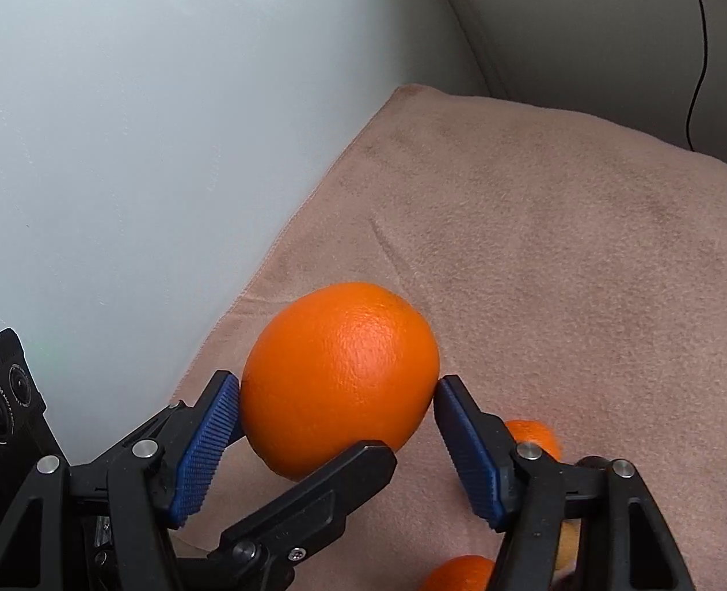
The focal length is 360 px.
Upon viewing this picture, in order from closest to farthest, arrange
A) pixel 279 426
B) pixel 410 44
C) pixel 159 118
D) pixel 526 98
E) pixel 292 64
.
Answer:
pixel 279 426, pixel 159 118, pixel 292 64, pixel 410 44, pixel 526 98

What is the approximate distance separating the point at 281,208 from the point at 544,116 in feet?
0.709

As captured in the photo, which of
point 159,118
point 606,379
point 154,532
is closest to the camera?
point 154,532

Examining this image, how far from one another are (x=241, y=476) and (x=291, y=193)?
0.703 feet

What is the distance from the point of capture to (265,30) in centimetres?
19.4

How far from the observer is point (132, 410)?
24.2 cm

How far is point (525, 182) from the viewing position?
195mm

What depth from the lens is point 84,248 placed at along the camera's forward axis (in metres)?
0.173

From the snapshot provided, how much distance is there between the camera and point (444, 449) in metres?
0.156

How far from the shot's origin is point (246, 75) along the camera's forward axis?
0.202 meters

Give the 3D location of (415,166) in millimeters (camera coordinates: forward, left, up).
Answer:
(245, -39, 93)

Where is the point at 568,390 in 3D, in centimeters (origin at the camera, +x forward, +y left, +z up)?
(14.0, -9.5, -4.4)

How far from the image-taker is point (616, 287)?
14.5 centimetres

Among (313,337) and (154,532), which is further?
(313,337)

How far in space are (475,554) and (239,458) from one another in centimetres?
15.7

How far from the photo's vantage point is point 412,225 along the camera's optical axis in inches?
8.84

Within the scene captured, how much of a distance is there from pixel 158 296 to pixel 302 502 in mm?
208

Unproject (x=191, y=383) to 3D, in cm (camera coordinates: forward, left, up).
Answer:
(25.7, 13.8, -7.3)

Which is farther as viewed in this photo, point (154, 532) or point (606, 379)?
point (606, 379)

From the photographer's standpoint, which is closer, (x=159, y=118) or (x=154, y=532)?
(x=154, y=532)

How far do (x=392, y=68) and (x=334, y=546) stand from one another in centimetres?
37.2

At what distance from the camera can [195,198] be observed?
219 millimetres
